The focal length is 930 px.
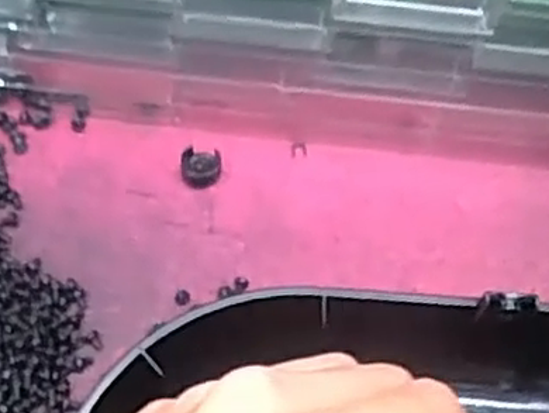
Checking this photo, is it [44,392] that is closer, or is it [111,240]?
[44,392]

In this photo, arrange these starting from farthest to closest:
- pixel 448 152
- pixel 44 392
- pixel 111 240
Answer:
1. pixel 448 152
2. pixel 111 240
3. pixel 44 392

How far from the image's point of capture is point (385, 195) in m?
0.345

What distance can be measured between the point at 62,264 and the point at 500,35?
16.8cm

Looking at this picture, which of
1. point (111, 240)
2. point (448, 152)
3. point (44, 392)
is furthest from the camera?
point (448, 152)

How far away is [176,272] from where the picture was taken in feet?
1.045

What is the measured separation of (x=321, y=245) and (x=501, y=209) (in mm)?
70

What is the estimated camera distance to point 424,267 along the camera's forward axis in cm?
32.9

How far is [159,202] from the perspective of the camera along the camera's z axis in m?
0.331

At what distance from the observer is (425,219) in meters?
0.342

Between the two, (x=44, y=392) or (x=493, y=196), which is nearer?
(x=44, y=392)

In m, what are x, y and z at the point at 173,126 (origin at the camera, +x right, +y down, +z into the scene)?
(-0.037, -0.030, 0.346)

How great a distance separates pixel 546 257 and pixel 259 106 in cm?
11.8

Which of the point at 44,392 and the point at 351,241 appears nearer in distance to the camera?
the point at 44,392

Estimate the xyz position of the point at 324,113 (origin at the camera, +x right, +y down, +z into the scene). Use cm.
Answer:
(1.9, -3.5, 35.8)

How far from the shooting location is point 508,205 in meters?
0.351

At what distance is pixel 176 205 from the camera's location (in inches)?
13.04

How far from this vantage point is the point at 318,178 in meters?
0.344

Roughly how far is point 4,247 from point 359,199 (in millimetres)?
127

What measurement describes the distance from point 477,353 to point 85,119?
0.164m

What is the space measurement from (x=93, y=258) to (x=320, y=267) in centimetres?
7.8

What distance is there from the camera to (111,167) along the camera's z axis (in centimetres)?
33.6

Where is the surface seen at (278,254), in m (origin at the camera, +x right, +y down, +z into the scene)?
(0.001, 0.017, 0.327)
